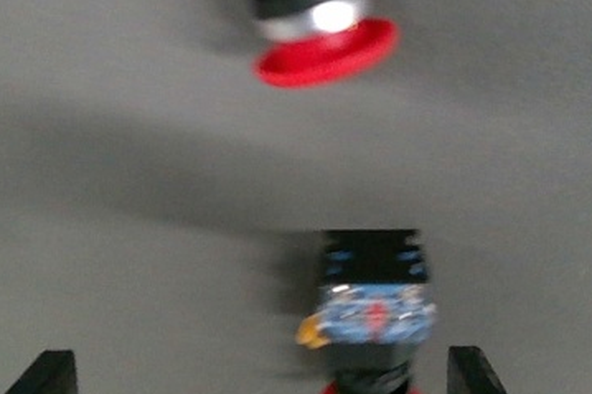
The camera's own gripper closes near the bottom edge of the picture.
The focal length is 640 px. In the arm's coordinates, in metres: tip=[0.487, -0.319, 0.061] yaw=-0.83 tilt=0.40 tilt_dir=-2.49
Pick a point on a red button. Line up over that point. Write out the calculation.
Red button: pixel (368, 348)
Where the gripper would land: (281, 237)
Gap right in the image ≈ 0.029 m
Gap up in the image ≈ -0.023 m
Image right, in the arm's axes = (cos(yaw), sin(yaw)) = (cos(-0.83), sin(-0.83)) = (0.675, -0.738)
Image up, in the arm's axes = (-sin(yaw), cos(yaw)) = (0.738, 0.675)
Move = gap right × image right + gap up × image up = 0.029 × (0.675, -0.738) + (-0.023) × (0.738, 0.675) = (0.003, -0.037) m
New position = tip + move = (0.487, -0.319) + (0.003, -0.037) = (0.490, -0.356) m
Length of the move = √(0.003² + (-0.037)²) = 0.037 m
Lined up already (within 0.02 m)? 0.037 ≥ 0.02, so no
